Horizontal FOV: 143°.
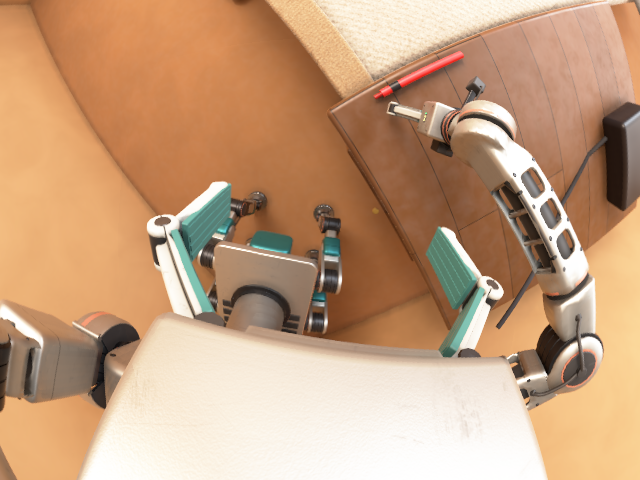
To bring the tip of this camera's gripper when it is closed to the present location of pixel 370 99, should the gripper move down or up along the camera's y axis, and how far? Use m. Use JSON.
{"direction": "up", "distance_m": 0.292}

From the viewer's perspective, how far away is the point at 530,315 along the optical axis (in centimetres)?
90.3

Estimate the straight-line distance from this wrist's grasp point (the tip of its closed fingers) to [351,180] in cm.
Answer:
99.7

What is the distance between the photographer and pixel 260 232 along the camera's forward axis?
80.3cm

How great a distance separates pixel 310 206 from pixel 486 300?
1117 millimetres

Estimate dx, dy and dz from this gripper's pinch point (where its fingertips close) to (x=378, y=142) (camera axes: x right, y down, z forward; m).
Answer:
(0.123, -0.207, 0.373)

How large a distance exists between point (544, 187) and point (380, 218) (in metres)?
0.997

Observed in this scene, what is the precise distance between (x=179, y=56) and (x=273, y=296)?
1.120 meters

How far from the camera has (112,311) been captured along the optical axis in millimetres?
813

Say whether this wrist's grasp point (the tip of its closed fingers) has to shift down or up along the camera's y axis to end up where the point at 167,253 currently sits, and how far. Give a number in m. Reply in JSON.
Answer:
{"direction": "down", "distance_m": 0.020}

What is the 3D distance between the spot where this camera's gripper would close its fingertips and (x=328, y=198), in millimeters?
1025

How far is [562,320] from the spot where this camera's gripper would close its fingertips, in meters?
0.317

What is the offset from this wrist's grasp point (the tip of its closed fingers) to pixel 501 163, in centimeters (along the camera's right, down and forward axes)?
(19.8, -7.4, 6.3)

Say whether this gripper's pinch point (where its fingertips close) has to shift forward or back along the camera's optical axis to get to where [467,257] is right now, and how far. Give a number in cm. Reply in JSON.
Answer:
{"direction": "back", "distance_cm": 3.4}

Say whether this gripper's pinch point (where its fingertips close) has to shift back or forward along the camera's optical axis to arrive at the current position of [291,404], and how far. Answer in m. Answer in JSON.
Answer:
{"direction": "back", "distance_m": 0.132}

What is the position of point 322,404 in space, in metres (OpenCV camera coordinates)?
(0.000, 0.030, 0.041)

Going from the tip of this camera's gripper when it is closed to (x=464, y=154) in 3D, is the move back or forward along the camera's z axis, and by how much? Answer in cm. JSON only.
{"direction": "forward", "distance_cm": 11.6}

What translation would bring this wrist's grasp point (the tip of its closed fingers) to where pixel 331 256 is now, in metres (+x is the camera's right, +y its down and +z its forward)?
(0.028, 0.069, 0.682)

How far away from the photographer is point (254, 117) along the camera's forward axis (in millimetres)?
995

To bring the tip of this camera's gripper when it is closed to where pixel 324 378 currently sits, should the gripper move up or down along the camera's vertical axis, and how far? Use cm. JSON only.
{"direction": "down", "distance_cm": 4.1}
